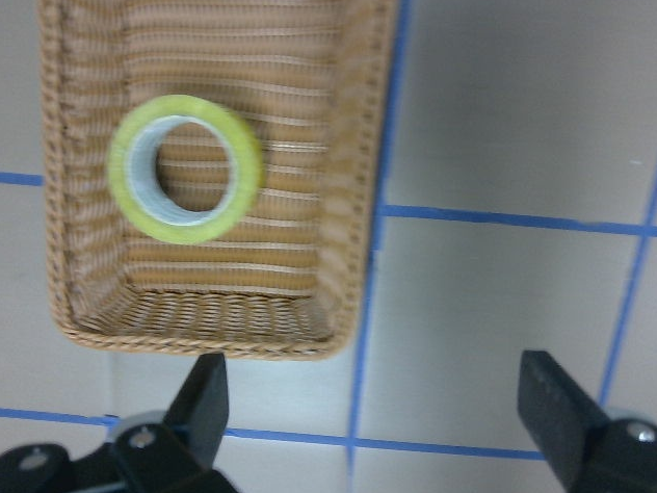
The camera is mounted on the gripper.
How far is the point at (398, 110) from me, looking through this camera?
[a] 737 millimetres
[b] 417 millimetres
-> [b]
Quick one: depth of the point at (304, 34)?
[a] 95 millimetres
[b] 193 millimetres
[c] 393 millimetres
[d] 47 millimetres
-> [c]
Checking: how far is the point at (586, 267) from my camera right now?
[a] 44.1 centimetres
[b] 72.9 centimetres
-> [a]
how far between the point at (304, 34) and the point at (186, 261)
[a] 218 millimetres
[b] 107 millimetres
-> [a]
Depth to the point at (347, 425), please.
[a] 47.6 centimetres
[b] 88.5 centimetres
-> [a]
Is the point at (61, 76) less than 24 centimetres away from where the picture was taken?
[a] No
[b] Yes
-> [a]
